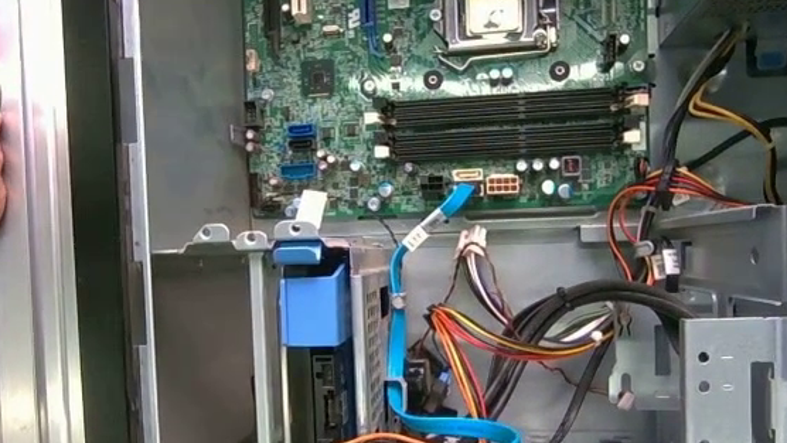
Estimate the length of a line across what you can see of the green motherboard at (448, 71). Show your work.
Real size ≈ 24.7 cm
Edge pixels: (246, 71), (648, 71)
Size in pixels = 648 − 246 = 402 px
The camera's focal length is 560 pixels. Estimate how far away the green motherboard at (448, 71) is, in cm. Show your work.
Depth = focal length × real size ÷ size in pixels = 560 × 24.7 ÷ 402 = 34.4 cm
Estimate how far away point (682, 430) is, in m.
0.20
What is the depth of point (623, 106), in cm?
31.7
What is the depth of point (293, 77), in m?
0.36
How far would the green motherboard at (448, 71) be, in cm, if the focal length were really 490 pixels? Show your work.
Depth = focal length × real size ÷ size in pixels = 490 × 24.7 ÷ 402 = 30.1 cm
